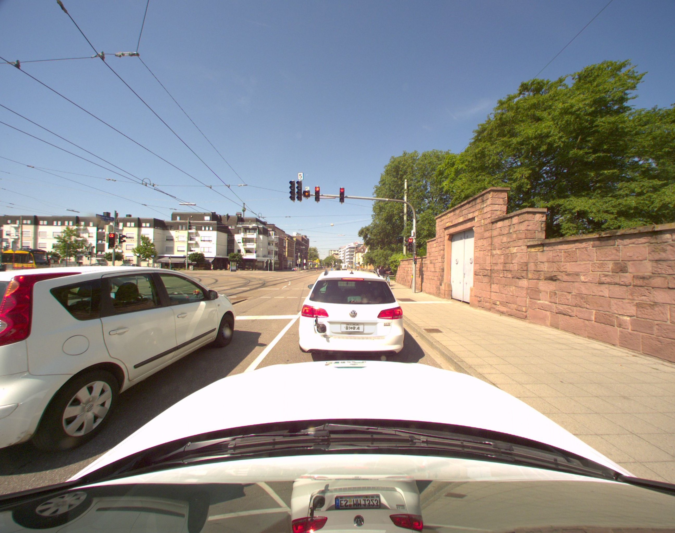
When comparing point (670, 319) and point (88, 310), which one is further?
point (670, 319)

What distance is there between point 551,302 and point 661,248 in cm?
221

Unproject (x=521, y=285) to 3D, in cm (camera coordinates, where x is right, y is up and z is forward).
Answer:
(464, -53, 654)

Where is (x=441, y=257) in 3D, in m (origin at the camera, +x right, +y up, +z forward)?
(4.70, 0.35, 11.91)

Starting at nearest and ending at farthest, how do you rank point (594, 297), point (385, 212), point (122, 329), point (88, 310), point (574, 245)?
point (88, 310) < point (122, 329) < point (594, 297) < point (574, 245) < point (385, 212)

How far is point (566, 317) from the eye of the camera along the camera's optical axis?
530 cm

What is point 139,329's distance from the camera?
110 inches

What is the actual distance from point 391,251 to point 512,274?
3152cm

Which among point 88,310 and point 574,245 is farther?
point 574,245

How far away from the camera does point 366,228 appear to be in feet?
85.7

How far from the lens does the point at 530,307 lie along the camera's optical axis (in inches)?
248

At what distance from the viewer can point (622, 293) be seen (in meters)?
4.22

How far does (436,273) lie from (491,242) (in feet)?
15.5

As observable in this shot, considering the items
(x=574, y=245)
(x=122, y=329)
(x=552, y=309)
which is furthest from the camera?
(x=552, y=309)

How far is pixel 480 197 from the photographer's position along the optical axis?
27.9 feet

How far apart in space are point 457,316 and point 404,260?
12813 mm

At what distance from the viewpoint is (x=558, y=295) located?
5.47 m

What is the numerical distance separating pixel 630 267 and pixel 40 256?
216ft

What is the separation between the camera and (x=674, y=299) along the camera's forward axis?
3561 mm

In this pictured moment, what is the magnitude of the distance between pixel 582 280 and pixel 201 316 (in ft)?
22.9

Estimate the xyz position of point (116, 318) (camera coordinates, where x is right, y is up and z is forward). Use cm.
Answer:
(-230, -54, 257)

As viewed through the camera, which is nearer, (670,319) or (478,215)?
(670,319)

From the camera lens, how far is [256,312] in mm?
8209
